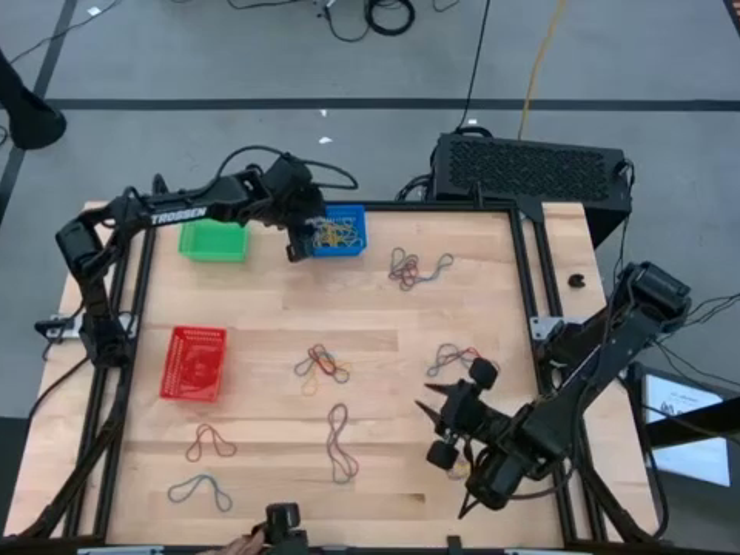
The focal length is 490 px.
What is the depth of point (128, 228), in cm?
71.0
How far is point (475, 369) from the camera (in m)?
0.794
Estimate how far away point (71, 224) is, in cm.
72.7
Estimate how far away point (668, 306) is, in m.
0.657
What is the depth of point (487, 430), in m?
0.742
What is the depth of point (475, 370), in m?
0.793
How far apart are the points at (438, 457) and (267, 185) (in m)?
0.523
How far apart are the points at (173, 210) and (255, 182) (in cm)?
16.2
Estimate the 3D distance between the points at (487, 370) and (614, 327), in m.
0.207
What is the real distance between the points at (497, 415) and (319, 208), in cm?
46.3
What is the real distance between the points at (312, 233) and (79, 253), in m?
0.427
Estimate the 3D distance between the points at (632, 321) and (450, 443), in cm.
32.7
